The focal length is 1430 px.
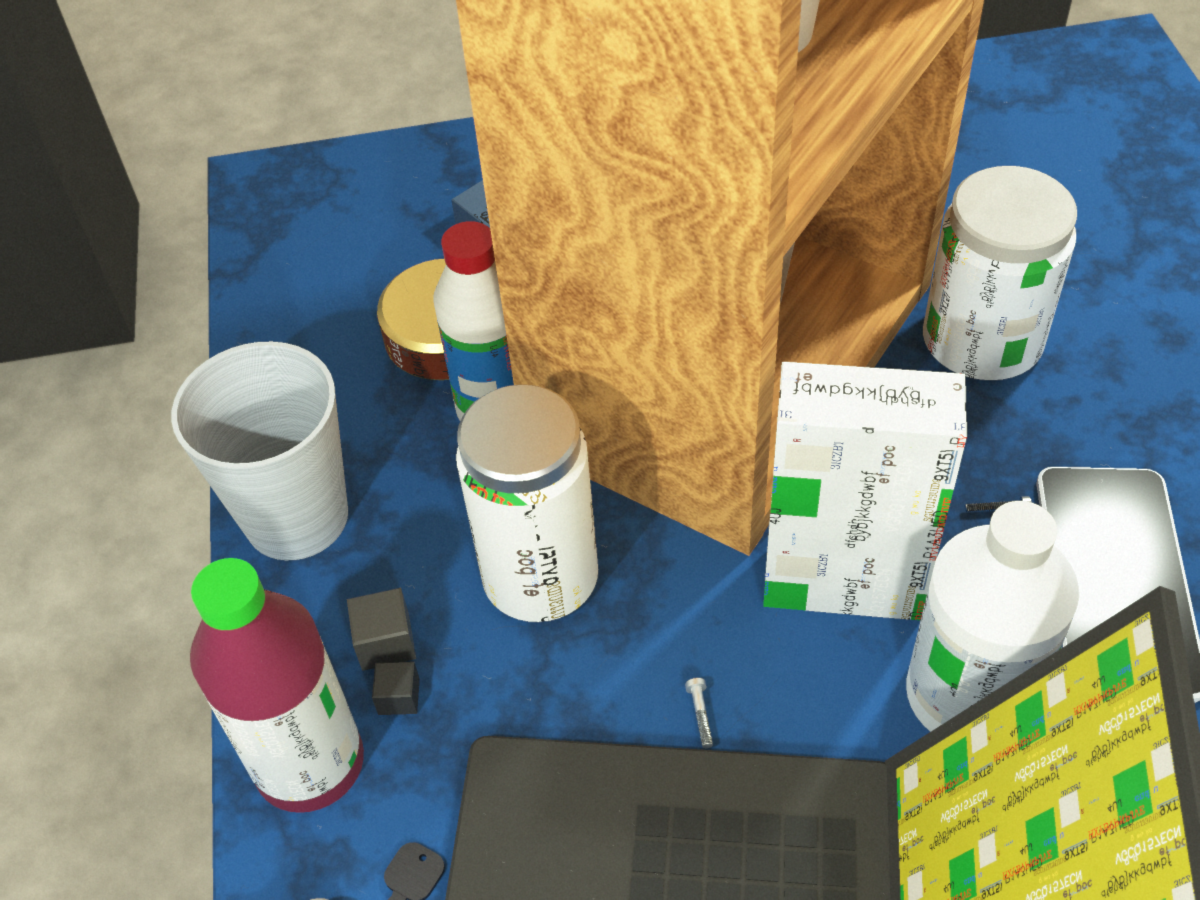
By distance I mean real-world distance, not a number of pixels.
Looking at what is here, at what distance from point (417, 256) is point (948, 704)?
0.493 metres

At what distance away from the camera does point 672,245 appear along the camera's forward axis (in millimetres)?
682

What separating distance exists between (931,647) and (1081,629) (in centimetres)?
12.4

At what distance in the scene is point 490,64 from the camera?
66.2 cm

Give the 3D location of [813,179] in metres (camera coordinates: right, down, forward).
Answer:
(0.101, -0.128, 0.679)

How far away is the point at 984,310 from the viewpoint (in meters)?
0.864

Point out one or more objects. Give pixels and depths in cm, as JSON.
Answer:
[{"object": "jar", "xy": [999, 272], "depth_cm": 83.8}]

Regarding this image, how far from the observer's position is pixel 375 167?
1074mm

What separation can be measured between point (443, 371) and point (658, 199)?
0.991ft

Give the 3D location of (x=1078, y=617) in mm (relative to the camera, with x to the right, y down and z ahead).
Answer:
(268, 94, 800)

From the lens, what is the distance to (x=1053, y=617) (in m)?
0.676

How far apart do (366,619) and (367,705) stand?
0.048 metres

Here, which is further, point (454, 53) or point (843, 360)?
point (454, 53)

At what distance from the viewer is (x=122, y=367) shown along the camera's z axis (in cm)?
207.0

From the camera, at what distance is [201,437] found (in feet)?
2.688

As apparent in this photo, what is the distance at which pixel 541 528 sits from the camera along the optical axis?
2.448 feet

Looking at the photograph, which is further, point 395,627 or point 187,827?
point 187,827

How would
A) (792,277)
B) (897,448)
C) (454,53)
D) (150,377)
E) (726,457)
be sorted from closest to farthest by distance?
(897,448) → (726,457) → (792,277) → (150,377) → (454,53)
